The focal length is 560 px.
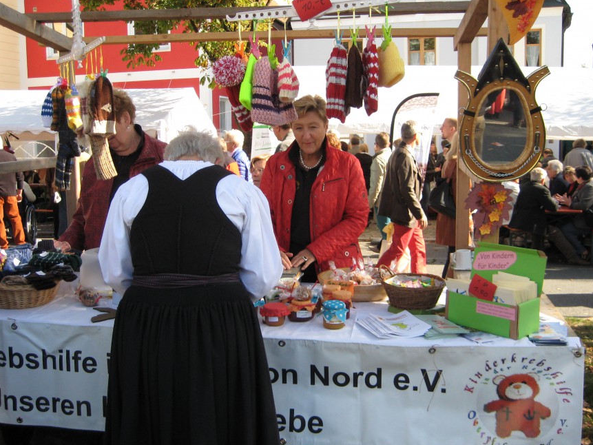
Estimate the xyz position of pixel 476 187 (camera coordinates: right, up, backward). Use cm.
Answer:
(89, 18, -274)

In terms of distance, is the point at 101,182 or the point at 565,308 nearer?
the point at 101,182

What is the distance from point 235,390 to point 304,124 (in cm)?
157

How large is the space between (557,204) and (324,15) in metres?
5.49

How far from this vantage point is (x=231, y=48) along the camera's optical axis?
34.2ft

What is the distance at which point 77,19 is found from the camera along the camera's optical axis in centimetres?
326

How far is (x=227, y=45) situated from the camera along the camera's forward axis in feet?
34.3

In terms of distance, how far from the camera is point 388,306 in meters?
2.66

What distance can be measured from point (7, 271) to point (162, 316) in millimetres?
1325

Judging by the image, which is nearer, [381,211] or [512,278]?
[512,278]

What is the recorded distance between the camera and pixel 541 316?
2.49 metres

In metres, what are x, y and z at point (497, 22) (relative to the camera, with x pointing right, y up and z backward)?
(1.00, 1.00, -2.78)

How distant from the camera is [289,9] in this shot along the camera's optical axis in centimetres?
334

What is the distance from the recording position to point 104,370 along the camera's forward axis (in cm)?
245

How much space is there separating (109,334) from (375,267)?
1360 mm

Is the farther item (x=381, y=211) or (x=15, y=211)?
(x=15, y=211)

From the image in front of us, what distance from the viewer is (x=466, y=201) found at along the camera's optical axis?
275 centimetres

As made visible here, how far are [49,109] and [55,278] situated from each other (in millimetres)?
1468

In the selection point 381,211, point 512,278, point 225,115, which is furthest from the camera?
point 225,115

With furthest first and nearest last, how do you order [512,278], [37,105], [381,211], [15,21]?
[37,105] → [381,211] → [15,21] → [512,278]

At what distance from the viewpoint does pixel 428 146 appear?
807 centimetres

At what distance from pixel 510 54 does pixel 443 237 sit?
117 inches

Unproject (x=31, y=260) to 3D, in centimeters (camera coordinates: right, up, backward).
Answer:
(-134, -19, -285)
